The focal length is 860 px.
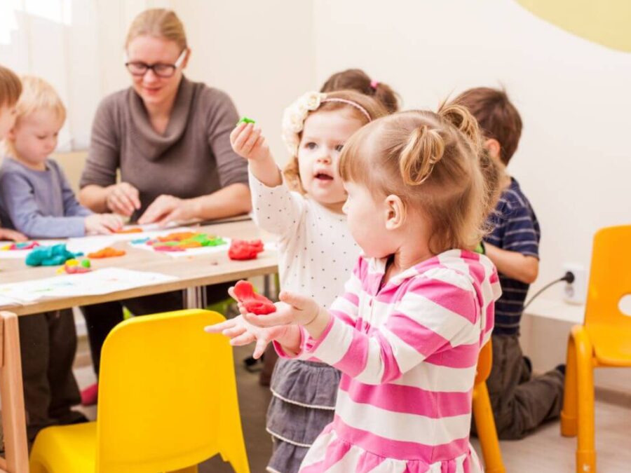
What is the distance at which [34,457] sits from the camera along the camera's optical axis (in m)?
1.93

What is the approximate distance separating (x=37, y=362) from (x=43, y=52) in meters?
1.43

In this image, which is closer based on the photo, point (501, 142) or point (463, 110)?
point (463, 110)

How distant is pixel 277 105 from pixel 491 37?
1306mm

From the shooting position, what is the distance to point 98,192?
3071 millimetres

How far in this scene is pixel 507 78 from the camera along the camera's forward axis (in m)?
3.33

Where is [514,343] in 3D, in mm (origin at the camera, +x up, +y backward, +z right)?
(-340, -2738, 636)

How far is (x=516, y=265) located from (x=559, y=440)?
25.8 inches

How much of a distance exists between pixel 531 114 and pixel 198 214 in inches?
52.9

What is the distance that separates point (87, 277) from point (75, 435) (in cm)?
41

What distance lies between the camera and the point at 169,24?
9.77ft

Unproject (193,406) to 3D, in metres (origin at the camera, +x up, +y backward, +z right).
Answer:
(-0.35, -1.76, -0.25)

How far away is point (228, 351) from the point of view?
1.79m

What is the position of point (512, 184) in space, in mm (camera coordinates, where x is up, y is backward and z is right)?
(160, -2644, 606)

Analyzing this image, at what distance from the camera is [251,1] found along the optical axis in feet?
13.6

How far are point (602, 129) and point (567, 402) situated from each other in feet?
3.24

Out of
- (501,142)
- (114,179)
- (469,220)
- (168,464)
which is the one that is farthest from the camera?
(114,179)

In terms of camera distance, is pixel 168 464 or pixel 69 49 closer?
pixel 168 464

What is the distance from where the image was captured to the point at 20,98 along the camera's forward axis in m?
2.84

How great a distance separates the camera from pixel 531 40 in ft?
10.6

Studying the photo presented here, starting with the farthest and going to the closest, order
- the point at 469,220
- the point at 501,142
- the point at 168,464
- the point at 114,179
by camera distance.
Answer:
the point at 114,179
the point at 501,142
the point at 168,464
the point at 469,220

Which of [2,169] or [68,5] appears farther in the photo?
[68,5]

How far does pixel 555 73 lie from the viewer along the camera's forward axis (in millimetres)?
3178
